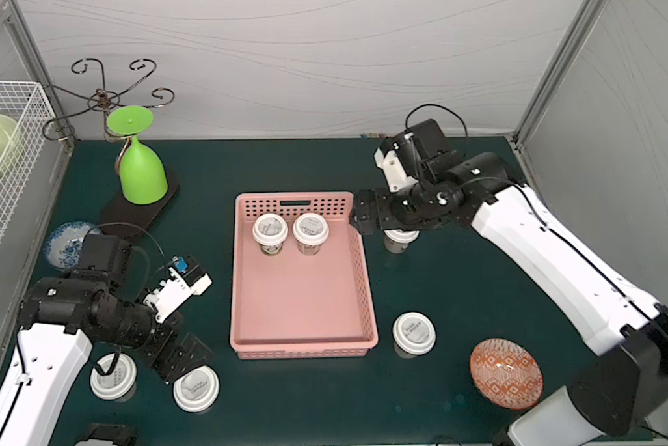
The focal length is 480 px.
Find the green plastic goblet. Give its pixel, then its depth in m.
(142, 177), 0.854 m
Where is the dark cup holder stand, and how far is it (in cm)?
(102, 99), 85.1 cm
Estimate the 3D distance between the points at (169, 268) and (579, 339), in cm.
49.6
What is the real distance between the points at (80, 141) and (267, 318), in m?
0.72
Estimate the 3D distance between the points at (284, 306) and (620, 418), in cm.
57.3
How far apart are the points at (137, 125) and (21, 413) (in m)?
0.46
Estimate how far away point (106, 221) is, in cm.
105.1
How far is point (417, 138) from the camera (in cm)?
61.2
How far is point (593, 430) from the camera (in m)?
0.49
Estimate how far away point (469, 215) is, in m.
0.55
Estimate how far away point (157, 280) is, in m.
0.65
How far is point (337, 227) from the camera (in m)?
1.05
